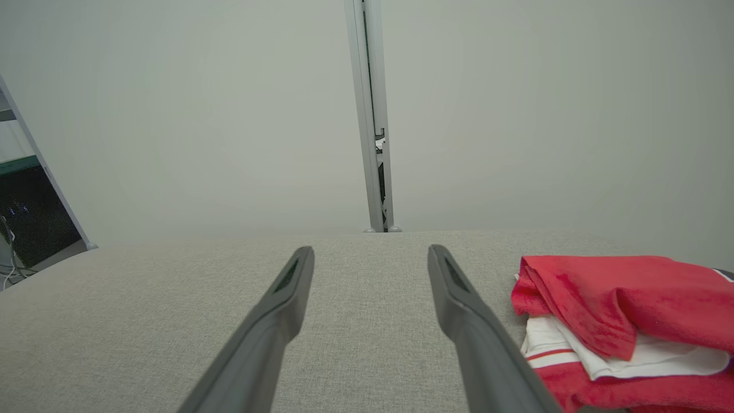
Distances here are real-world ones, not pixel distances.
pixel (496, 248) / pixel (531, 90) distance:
420 mm
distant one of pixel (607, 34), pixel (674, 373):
pixel (607, 34)
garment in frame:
yep
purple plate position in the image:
no purple plate in this image
